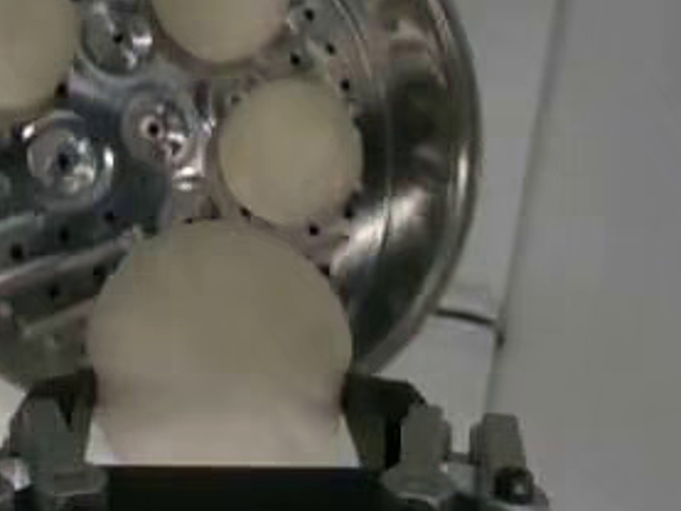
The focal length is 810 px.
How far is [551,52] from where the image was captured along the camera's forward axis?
0.752 meters

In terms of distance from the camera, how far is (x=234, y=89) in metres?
0.425

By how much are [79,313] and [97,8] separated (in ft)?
0.522

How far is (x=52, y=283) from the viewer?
1.233 feet

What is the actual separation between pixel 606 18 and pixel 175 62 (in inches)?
17.35

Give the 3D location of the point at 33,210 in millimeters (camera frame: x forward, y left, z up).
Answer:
(374, 150, 22)

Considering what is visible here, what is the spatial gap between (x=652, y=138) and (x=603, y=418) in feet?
0.663

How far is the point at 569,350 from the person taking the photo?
62.5 cm

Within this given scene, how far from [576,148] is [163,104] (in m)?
0.395

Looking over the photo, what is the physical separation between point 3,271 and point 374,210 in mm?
192

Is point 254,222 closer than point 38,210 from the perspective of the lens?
No

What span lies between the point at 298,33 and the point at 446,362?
0.998 feet

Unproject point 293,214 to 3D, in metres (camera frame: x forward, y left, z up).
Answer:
(0.410, 0.025, 0.021)

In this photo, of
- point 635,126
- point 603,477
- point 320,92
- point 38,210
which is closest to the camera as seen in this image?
point 38,210

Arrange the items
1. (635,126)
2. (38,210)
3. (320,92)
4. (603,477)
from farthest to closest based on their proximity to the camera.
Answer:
(635,126) → (603,477) → (320,92) → (38,210)

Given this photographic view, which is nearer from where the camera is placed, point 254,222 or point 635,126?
point 254,222

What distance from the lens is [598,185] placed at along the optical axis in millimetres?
657

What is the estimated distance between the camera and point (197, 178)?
414mm

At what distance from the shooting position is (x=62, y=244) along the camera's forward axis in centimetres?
38.0

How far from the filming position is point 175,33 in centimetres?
40.8

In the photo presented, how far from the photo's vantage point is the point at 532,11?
2.452ft

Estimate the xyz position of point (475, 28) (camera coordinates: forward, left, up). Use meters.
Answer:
(0.713, -0.112, 0.196)
